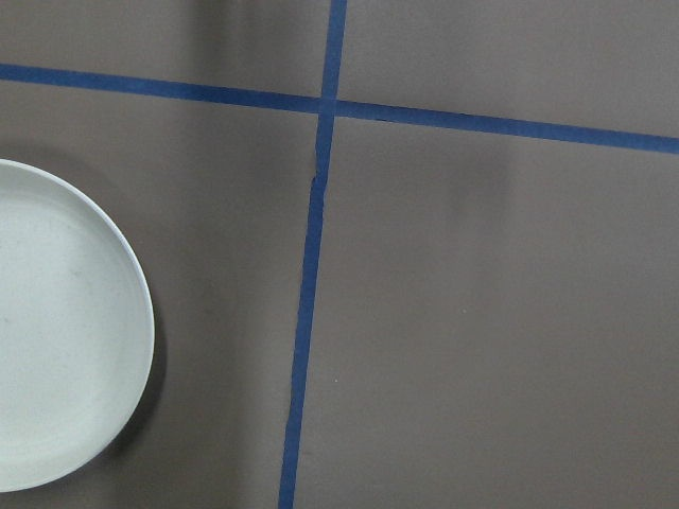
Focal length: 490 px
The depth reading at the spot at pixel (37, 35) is 300 millimeters.
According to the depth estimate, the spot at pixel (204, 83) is 306 millimeters from the camera.
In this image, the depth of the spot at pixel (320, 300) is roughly 319 millimeters.
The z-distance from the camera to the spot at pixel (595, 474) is 334 millimeters.
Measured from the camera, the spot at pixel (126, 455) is 326 millimeters away.
